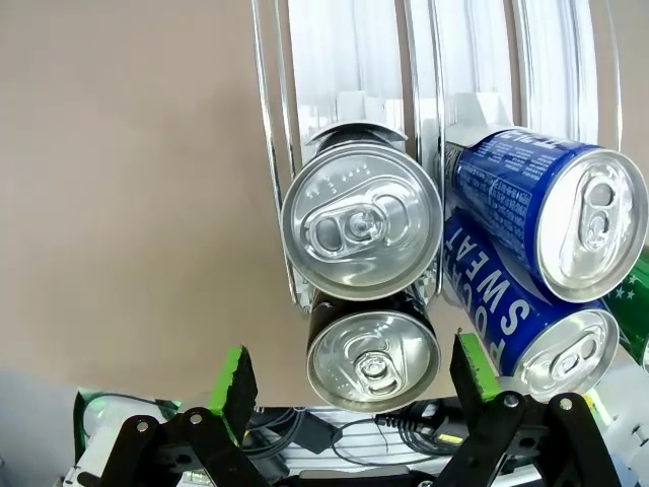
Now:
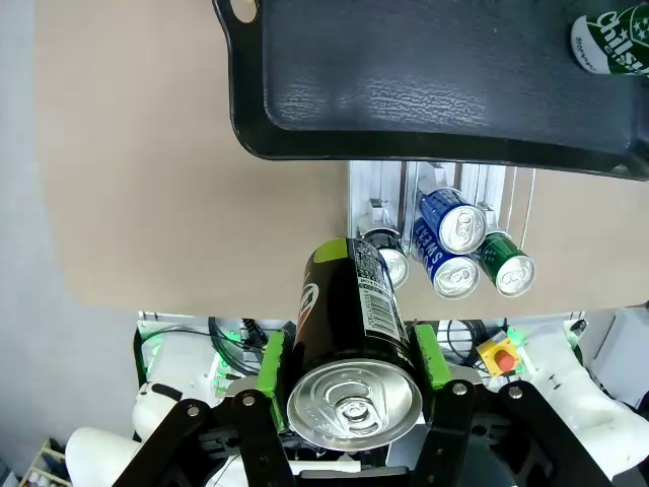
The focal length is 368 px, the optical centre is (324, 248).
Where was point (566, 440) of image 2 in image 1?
on the gripper
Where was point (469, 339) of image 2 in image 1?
hidden
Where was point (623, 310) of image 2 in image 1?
out of view
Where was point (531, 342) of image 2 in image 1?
[605, 380]
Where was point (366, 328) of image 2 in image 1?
moved
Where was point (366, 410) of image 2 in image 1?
moved
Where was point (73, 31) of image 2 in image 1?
out of view
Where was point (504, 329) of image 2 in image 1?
hidden
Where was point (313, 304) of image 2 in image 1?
moved
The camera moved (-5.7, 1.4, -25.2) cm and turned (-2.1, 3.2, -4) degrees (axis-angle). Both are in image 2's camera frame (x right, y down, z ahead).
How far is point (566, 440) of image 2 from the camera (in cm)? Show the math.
Match in image 1: it moves with the camera, so can't triangulate
Depth by eye ≈ 7.4 cm
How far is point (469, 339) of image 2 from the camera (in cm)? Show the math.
Match in image 1: hidden, so can't triangulate
Depth by eye ≈ 75.9 cm
